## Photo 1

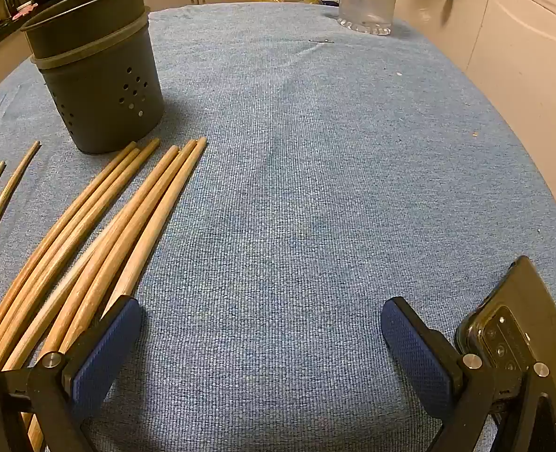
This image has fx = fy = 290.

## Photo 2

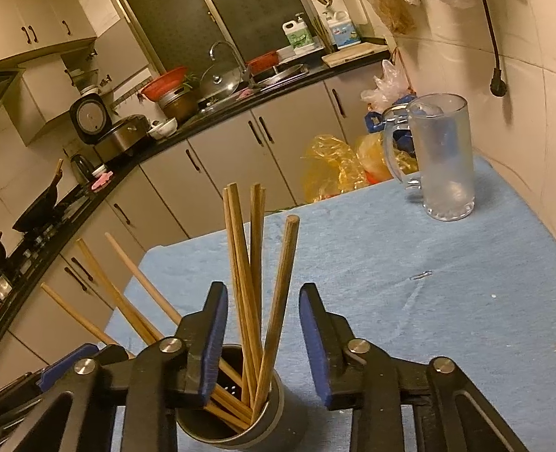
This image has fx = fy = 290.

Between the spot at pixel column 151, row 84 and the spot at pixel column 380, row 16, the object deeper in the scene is the spot at pixel column 151, row 84.
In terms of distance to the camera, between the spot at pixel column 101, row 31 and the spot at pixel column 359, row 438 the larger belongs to the spot at pixel column 101, row 31.
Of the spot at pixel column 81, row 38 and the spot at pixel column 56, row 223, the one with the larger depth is the spot at pixel column 81, row 38.
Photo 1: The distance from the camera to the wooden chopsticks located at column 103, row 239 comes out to 121 mm.
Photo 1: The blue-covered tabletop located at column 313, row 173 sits 157 mm from the camera.
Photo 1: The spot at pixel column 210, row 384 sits 96 mm from the camera.
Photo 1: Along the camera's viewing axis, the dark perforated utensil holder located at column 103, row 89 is 127 mm out.
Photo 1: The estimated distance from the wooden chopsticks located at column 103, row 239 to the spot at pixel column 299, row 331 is 100 mm.
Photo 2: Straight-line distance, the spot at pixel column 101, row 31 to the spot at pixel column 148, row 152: 1090 mm.
